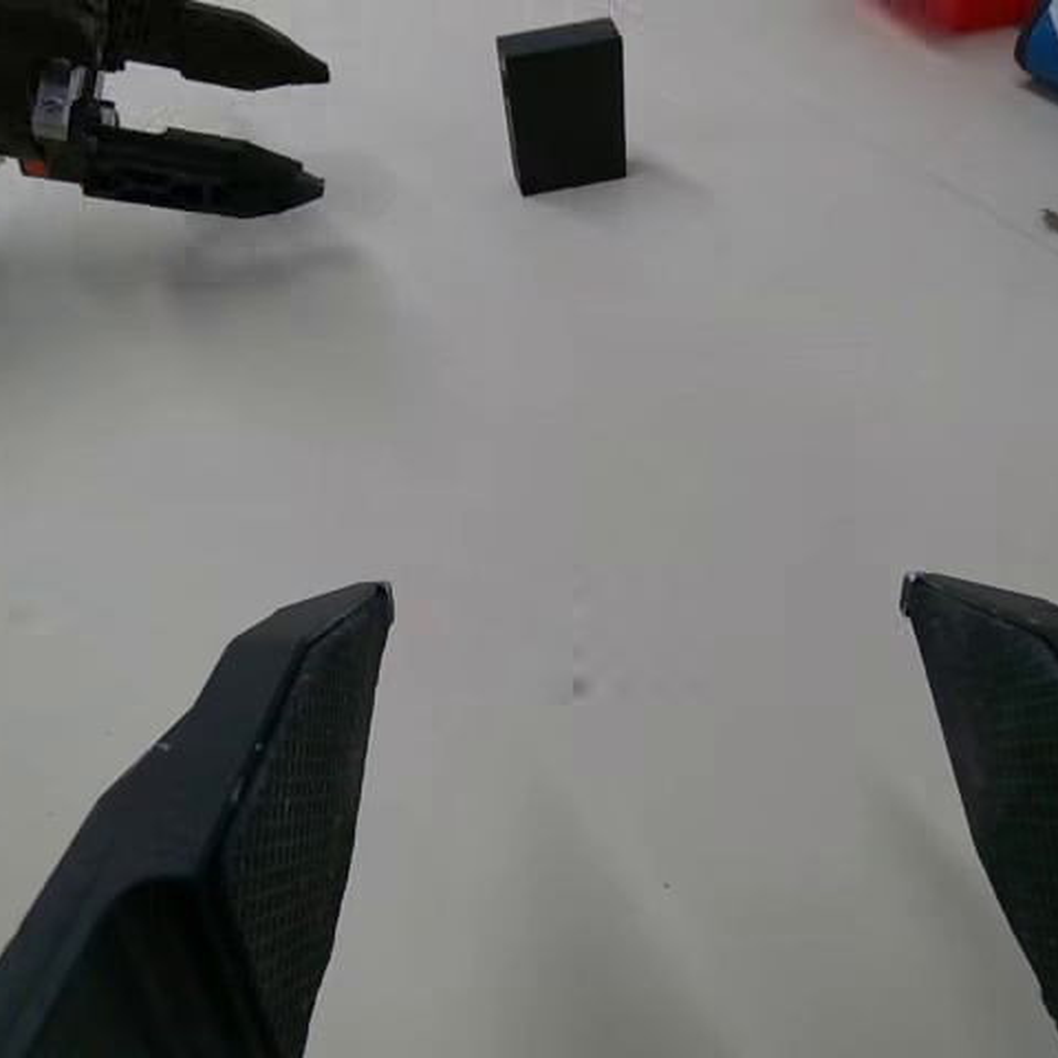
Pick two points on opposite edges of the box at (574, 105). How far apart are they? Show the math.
Physical span ~ 4.5 cm
Edges: (505, 115), (625, 98)
Span in the image = sqrt((625 - 505)**2 + (115 - 98)**2) = 121 px
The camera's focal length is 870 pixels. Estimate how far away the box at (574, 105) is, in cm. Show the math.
Distance = focal length * physical span / span in the image = 870 * 4.5 / 121 = 32.4 cm
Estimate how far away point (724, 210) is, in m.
0.324
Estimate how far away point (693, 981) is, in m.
0.152
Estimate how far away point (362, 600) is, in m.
0.092
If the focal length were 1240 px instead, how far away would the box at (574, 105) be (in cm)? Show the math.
Distance = focal length * physical span / span in the image = 1240 * 4.5 / 121 = 46.1 cm
